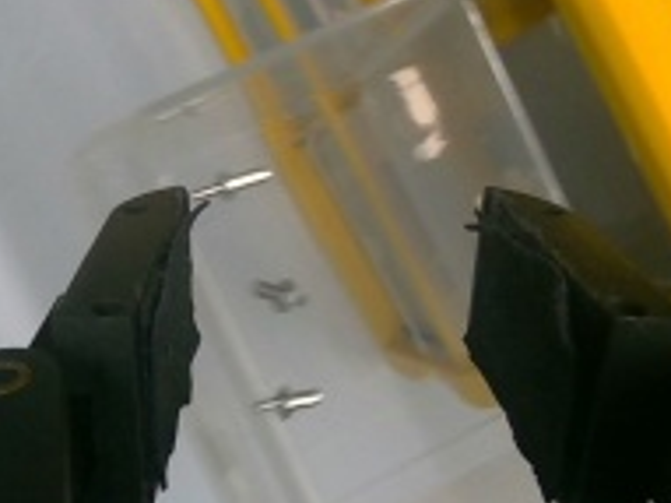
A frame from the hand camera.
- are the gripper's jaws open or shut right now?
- they're open, with a wide gap between them.
- What's the camera depth reading for pixel [374, 367]?
- 448 millimeters
- From where this photo was taken, how far away is the point at [655, 75]?
- 141 millimeters
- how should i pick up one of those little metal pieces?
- line the jaws up with its sides and close them slowly so it doesn't slip or get flicked away.
- camera to pixel [226, 286] distance pls
- 428 millimeters
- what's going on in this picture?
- two dark gripper jaws are held over a clear plastic container with a few small shiny metal pieces, and there are yellow parts behind it.
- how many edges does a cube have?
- a cube has twelve edges.
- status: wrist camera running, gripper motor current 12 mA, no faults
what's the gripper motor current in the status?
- it's 12 mA.
